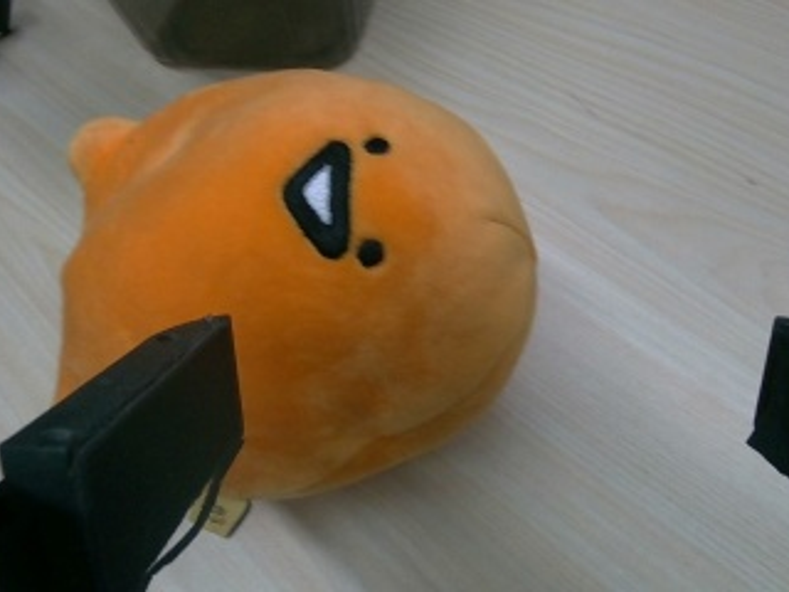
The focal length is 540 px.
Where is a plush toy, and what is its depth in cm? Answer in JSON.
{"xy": [304, 205], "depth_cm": 12.0}
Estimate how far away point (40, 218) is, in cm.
25.3
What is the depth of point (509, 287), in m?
0.14
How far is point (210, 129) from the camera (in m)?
0.13
